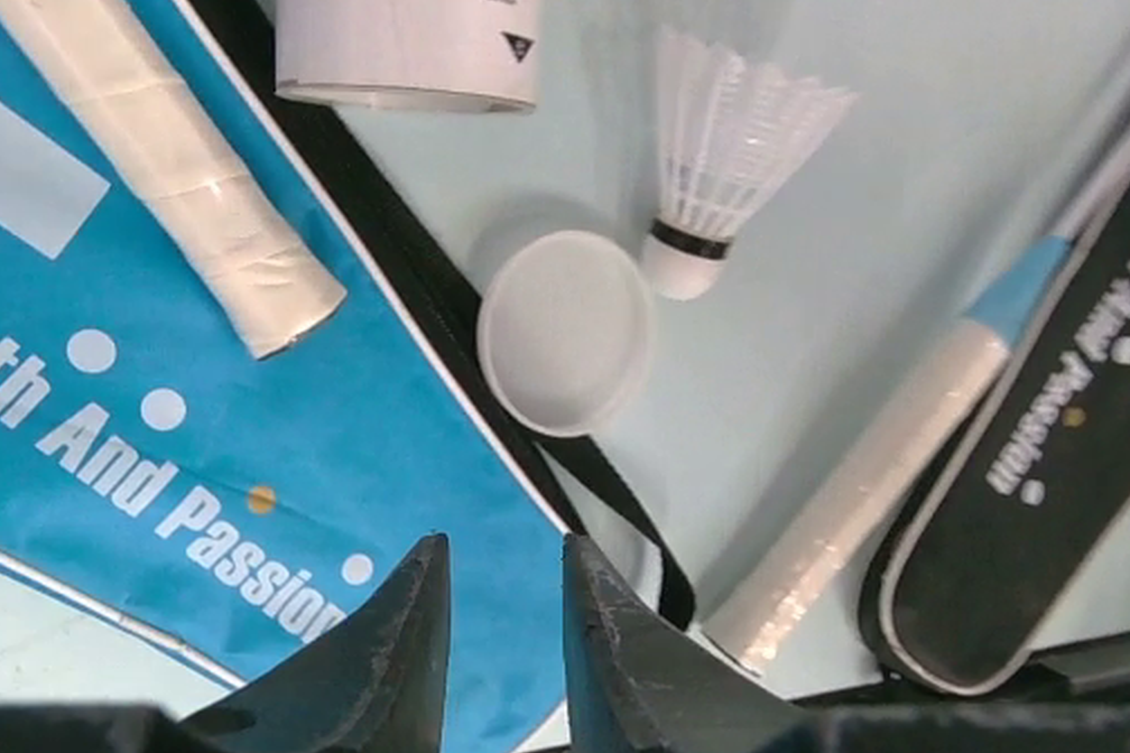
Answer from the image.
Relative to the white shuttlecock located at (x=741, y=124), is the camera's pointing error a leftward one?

yes

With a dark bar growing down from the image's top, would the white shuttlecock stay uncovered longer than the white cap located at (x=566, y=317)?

no

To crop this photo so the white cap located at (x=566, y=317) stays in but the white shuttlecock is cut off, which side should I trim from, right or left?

right

